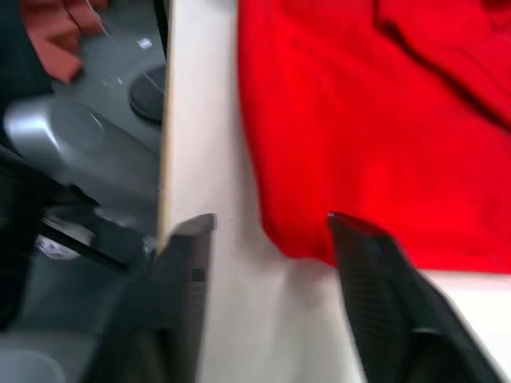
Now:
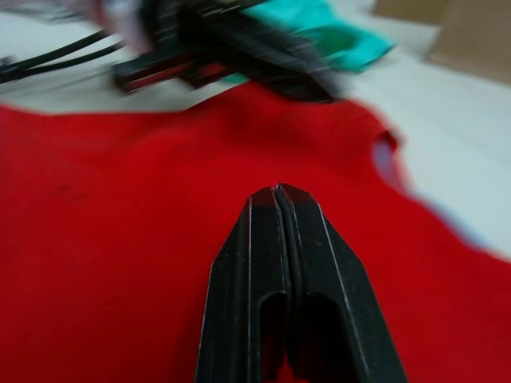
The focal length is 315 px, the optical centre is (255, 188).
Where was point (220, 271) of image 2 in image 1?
on the gripper
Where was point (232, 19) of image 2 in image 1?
out of view
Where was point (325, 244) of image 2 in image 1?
on the gripper
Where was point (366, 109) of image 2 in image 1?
out of view
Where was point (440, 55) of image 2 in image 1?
out of view
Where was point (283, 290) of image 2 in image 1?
on the gripper
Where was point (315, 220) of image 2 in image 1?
on the gripper
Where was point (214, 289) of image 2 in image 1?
on the gripper
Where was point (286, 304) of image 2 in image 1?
on the gripper
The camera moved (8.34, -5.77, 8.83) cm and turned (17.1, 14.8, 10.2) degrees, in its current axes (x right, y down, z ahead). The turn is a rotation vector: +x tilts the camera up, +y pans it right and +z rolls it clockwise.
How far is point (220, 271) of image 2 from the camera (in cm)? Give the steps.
Match in image 1: it moves with the camera, so can't triangulate
Depth by eye ≈ 6.3 cm
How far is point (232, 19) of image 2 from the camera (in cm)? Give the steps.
Match in image 1: out of view, so can't triangulate
Depth by eye ≈ 13.2 cm
